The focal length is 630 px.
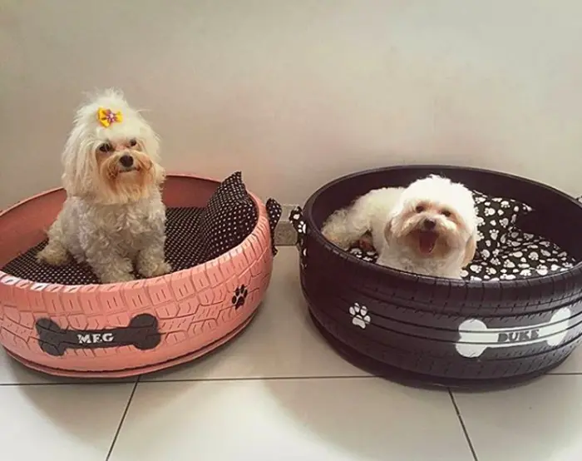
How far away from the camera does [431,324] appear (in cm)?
156

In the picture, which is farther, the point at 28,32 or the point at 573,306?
the point at 28,32

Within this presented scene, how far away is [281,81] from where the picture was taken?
2.18 m

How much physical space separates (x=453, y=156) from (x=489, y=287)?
927 mm

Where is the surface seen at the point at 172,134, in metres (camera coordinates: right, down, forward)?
(-0.43, -0.35, 2.27)

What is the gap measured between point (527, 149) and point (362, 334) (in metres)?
1.08

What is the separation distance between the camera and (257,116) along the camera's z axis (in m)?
2.23

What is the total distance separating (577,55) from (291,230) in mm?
1175

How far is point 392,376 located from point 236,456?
476 mm

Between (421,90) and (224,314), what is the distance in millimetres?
1061

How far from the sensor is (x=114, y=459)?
147 cm

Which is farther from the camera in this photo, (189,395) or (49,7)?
(49,7)

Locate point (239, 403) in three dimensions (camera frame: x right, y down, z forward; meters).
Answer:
(-0.13, 0.45, 1.64)

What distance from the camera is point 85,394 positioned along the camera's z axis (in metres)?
1.68

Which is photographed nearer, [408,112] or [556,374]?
[556,374]

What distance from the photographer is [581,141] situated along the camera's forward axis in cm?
229

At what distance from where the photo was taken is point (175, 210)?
2.40m

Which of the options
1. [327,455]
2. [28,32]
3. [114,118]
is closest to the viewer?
[327,455]

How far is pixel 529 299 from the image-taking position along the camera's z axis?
59.5 inches

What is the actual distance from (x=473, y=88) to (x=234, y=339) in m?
1.19

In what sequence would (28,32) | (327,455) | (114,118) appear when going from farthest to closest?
(28,32) > (114,118) > (327,455)

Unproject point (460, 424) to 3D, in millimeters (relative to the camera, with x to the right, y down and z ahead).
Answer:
(419, 480, 1564)

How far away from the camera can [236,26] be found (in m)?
2.09
